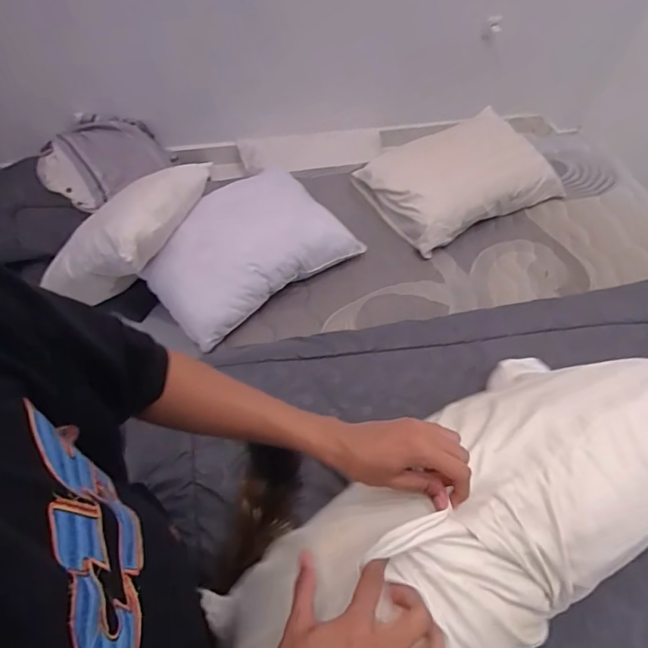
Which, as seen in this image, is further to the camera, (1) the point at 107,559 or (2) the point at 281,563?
(2) the point at 281,563

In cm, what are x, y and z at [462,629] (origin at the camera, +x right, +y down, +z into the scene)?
(11.5, 25.3, 39.6)

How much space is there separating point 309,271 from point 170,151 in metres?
0.892

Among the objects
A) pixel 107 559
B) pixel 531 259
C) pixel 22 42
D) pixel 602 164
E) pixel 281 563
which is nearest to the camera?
pixel 107 559

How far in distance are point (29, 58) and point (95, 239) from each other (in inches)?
23.03

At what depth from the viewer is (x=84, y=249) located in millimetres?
1175

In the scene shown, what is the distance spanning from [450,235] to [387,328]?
62.1cm

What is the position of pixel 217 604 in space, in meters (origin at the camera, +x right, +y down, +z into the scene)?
(-0.142, 0.374, 0.637)

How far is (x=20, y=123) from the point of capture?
147.2 centimetres

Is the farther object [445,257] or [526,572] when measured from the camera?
[445,257]

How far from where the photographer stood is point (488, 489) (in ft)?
1.443

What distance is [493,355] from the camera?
0.956 m

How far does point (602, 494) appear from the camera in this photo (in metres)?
0.434

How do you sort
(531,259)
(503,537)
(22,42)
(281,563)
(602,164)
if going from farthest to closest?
(602,164)
(531,259)
(22,42)
(281,563)
(503,537)

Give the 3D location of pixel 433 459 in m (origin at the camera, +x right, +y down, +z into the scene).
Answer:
(0.097, 0.119, 0.422)

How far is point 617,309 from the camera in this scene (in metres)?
1.064

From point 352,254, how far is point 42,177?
37.92 inches

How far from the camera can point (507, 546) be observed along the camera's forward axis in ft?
1.362

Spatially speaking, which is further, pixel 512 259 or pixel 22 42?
pixel 512 259

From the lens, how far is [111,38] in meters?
1.249

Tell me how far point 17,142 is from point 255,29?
0.861 metres

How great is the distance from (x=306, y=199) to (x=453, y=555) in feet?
4.056

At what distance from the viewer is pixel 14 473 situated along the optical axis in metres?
0.243
